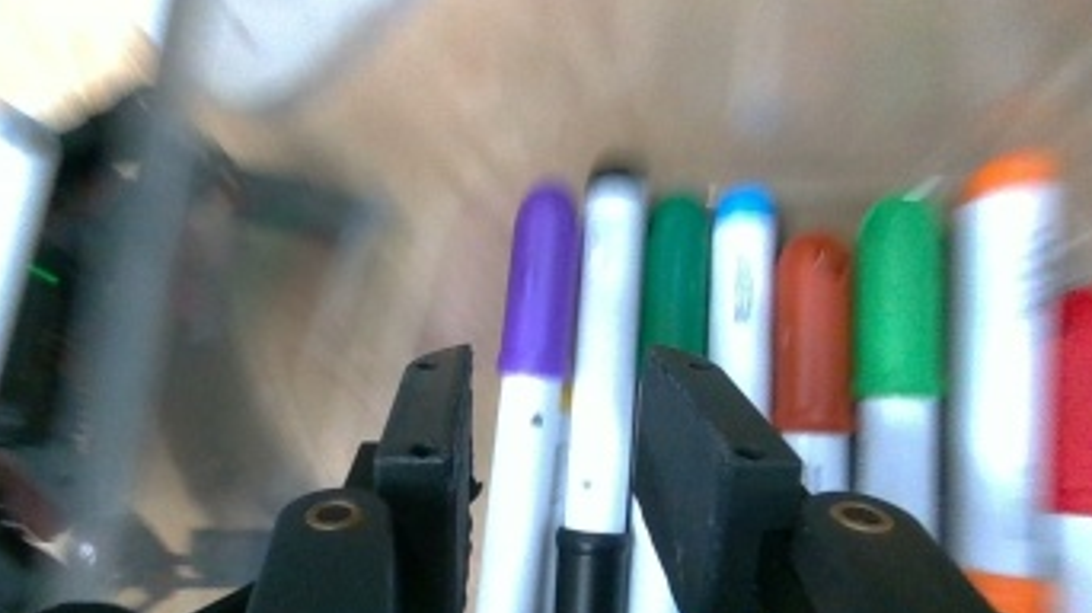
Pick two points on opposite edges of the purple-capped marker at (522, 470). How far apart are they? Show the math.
Actual size ~ 1.4 cm
Edges: (493, 468), (553, 474)
Size in the image = sqrt((553 - 493)**2 + (474 - 468)**2) = 60 px
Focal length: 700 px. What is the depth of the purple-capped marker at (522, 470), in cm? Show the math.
Depth = focal length * actual size / size in the image = 700 * 1.4 / 60 = 16.3 cm
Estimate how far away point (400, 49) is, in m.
0.228
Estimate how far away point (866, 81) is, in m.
0.178
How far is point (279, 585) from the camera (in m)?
0.061
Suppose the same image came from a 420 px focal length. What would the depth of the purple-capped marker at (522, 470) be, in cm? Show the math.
Depth = focal length * actual size / size in the image = 420 * 1.4 / 60 = 9.8 cm
